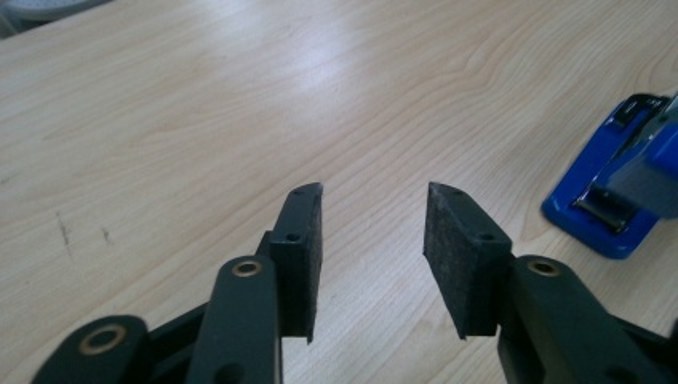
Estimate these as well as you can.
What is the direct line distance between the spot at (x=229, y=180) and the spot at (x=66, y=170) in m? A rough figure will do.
Approx. 0.12 m.

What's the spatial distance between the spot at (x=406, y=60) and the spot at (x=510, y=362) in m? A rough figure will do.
Approx. 0.28 m.

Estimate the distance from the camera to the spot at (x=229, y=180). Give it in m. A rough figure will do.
Approx. 0.23 m.

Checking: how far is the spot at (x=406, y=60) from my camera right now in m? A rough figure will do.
Approx. 0.30 m.

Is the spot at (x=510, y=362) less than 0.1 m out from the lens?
Yes.

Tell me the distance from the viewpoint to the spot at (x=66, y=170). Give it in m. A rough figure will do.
Approx. 0.24 m.

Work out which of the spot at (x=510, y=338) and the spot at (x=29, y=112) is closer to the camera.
The spot at (x=510, y=338).

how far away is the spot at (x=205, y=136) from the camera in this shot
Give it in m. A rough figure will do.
Approx. 0.26 m.

